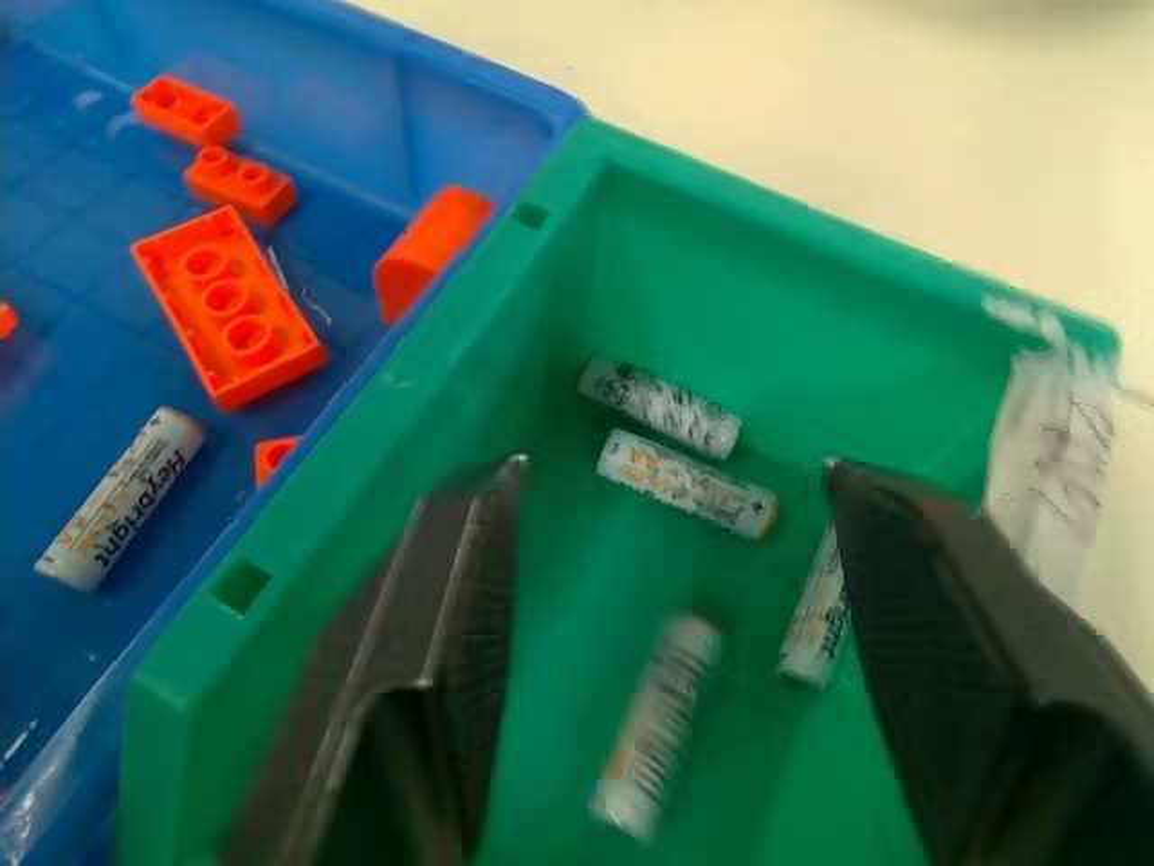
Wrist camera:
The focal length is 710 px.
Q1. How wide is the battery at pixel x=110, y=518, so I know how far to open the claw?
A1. 1.3cm

